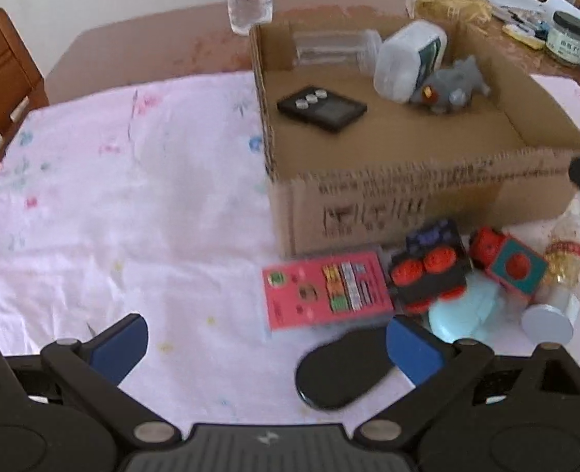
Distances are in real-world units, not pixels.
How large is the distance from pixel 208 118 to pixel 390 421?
34.7cm

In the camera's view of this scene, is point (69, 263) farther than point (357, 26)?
No

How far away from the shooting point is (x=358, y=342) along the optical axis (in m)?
0.215

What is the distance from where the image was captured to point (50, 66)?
1163mm

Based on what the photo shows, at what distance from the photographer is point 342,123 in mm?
312

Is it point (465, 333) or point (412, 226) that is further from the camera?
point (412, 226)

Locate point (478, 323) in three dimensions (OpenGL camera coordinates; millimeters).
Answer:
(114, -52, -208)

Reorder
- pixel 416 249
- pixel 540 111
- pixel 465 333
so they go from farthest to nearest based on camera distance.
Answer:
pixel 540 111 > pixel 416 249 > pixel 465 333

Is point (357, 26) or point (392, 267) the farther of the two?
point (357, 26)

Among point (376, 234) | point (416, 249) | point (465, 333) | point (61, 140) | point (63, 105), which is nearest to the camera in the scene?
point (465, 333)

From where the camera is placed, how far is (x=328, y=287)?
24.0 cm

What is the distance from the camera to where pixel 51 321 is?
0.228 meters

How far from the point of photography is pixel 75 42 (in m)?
0.542

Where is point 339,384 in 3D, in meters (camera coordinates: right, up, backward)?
(0.028, -0.082, -0.200)

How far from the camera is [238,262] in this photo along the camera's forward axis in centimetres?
26.2

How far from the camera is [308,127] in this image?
1.054ft

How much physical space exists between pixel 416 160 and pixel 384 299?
0.126 meters

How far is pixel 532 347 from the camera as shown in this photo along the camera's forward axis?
21.6 centimetres

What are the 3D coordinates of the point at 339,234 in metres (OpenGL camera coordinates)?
(0.032, 0.001, -0.244)

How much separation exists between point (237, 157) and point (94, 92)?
248 mm

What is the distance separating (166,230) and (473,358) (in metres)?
0.237

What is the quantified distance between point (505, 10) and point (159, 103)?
673 mm

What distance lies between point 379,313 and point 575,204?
0.234 metres
